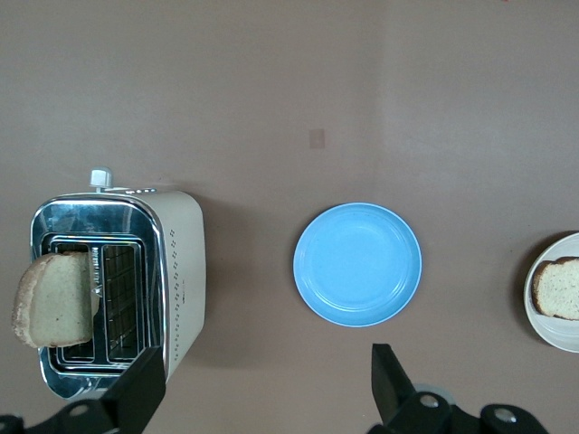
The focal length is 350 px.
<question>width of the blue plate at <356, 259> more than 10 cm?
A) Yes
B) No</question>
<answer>A) Yes</answer>
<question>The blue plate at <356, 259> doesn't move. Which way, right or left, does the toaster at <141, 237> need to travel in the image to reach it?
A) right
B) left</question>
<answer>A) right</answer>
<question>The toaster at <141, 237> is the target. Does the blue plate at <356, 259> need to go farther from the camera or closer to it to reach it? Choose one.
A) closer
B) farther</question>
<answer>A) closer</answer>
